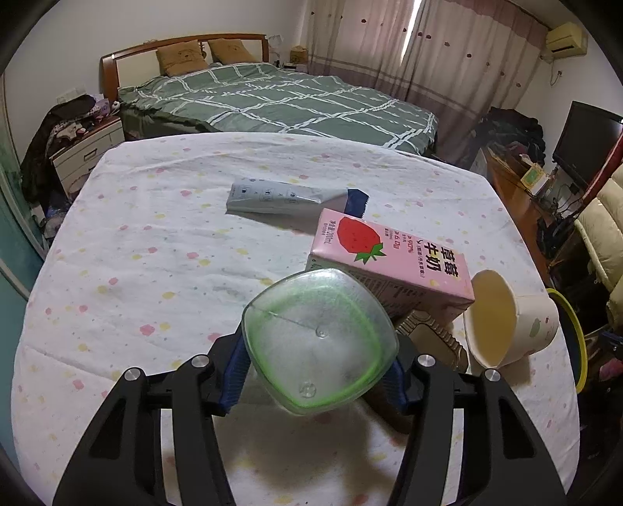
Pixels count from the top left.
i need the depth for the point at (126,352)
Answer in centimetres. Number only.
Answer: 11.2
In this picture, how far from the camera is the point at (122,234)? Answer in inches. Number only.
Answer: 6.6
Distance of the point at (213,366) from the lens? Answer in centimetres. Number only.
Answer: 7.1
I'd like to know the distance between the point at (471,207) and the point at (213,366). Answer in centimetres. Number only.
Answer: 36.0
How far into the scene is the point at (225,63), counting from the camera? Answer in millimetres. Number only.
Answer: 1601
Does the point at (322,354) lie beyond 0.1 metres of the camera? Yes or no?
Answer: no
